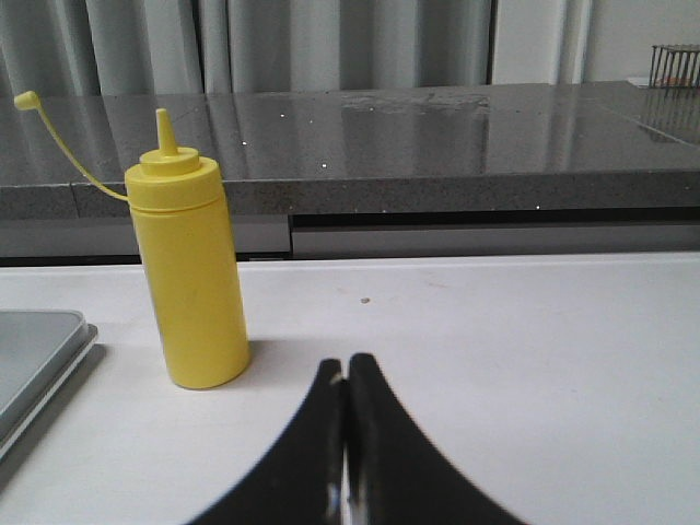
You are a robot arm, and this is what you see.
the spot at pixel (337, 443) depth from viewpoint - 8.0cm
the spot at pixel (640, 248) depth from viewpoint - 58.9cm
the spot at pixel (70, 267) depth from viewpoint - 61.0cm
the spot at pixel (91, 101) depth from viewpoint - 104.5cm
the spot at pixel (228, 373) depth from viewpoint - 40.4cm
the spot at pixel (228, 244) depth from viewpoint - 37.6cm
